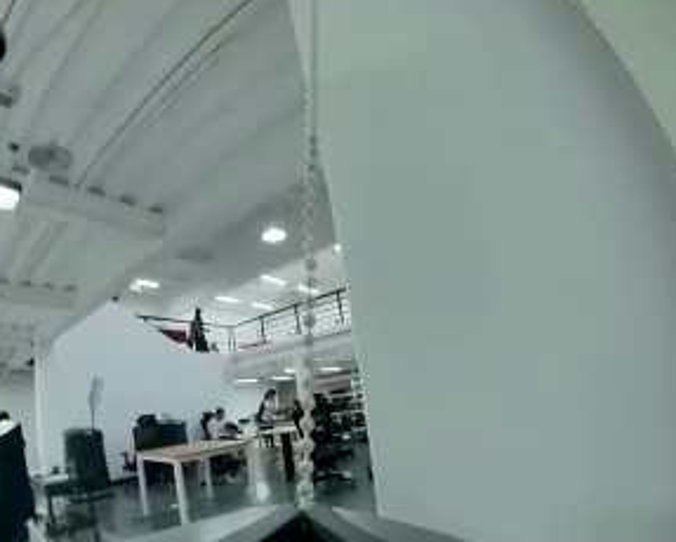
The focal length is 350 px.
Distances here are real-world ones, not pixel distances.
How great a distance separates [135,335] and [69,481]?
6.038 feet

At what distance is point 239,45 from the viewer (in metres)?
1.34

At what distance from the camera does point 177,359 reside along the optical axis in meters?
4.04

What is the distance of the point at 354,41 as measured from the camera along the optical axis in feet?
0.92

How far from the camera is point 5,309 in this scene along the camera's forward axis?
9.229 ft

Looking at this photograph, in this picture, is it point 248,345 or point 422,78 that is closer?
point 422,78

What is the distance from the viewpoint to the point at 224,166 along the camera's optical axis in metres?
2.00

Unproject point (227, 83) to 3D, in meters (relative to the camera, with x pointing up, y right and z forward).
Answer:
(0.845, -0.472, 1.499)

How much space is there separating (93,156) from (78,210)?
14.46 inches

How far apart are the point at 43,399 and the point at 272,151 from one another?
3.75 metres

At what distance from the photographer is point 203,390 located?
4.11 metres

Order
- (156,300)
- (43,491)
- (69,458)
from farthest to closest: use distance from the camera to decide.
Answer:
1. (156,300)
2. (69,458)
3. (43,491)

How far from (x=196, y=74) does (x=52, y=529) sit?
150.24 inches

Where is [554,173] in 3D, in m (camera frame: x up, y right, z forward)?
(0.059, 0.121, 0.188)

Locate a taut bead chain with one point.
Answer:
(309, 342)

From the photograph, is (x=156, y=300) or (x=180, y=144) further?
(x=156, y=300)

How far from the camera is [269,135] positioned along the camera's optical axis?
6.094ft

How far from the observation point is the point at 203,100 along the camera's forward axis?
1548 mm
